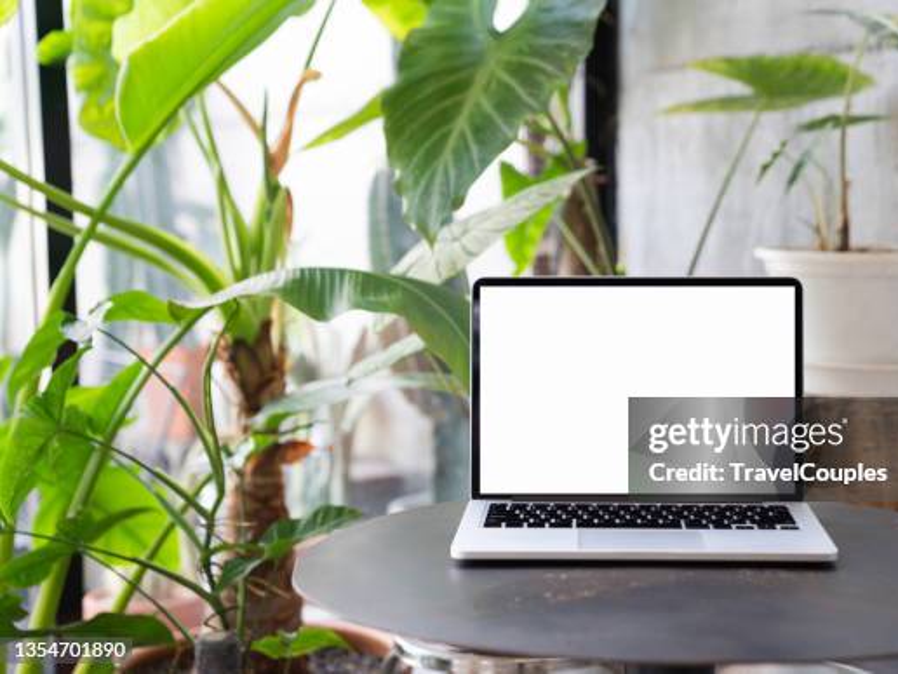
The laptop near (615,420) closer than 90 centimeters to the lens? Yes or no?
no
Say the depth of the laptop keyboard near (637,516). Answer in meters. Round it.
1.84
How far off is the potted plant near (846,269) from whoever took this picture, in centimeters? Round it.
227
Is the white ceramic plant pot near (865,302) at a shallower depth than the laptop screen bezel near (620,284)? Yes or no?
no
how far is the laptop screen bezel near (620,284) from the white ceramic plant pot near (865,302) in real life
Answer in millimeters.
466
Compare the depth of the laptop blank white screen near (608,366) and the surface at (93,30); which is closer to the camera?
laptop blank white screen near (608,366)
